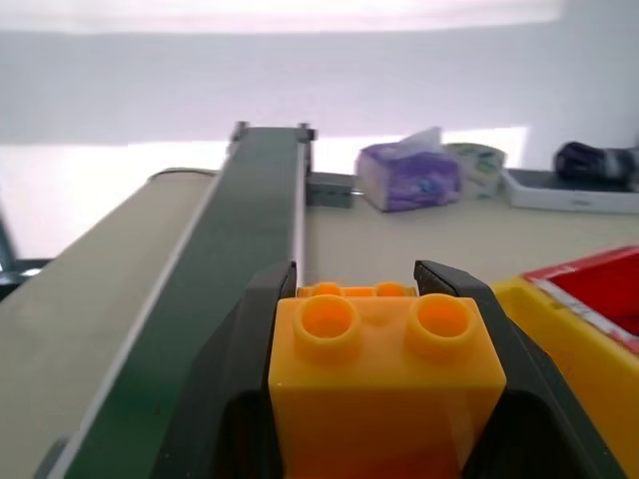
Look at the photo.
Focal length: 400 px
**Question:** So how far away from us is the surface at [388, 38] in this picture?
**Answer:** approximately 0.751 metres

**Question:** Can you tell me whether the surface at [531, 298] or the surface at [551, 386] is closer to the camera?
**Answer:** the surface at [551, 386]

**Question:** Next: the surface at [483, 410] or the surface at [407, 184], which is closer to the camera?
**Answer:** the surface at [483, 410]

**Question:** Given the surface at [556, 390] and the surface at [182, 127], return the one farther from the camera.
**Answer:** the surface at [182, 127]

